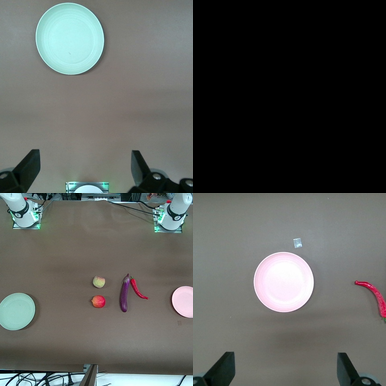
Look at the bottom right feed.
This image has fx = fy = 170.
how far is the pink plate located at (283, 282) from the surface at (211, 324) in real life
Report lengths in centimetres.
30.6 centimetres
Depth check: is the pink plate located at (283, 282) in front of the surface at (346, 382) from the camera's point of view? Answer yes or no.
no
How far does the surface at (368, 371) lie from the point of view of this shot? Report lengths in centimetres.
59.8 centimetres
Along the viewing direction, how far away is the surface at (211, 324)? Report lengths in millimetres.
635 millimetres
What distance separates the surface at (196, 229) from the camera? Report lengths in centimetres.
60.8 centimetres
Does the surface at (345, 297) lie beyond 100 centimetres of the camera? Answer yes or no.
no
